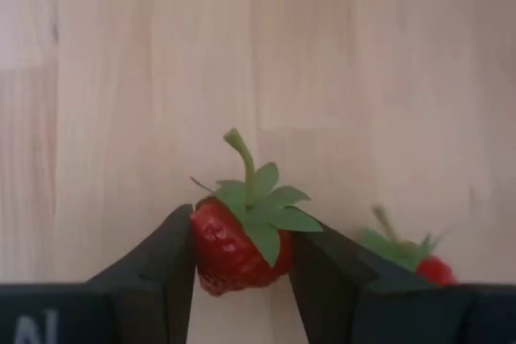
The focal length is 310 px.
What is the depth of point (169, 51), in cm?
14.4
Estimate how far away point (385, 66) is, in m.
0.13
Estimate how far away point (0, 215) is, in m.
0.14
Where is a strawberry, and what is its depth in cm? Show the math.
Pixel: (246, 216)
Edges: (206, 197), (289, 270)
Apparent span = √((289 − 206)² + (270 − 197)²) = 111 px
Physical span ≈ 3.3 cm
Distance from the camera = focal length × physical span / apparent span = 310 × 3.3 / 111 = 9.2 cm
